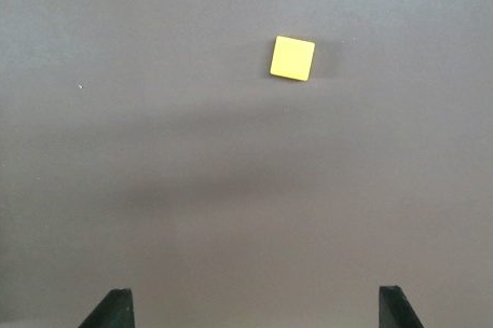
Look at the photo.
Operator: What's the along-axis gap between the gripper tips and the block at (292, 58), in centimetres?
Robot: 40
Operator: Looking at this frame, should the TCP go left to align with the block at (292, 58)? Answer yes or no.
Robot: No
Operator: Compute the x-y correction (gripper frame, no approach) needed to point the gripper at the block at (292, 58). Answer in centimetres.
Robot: right by 3, up by 12
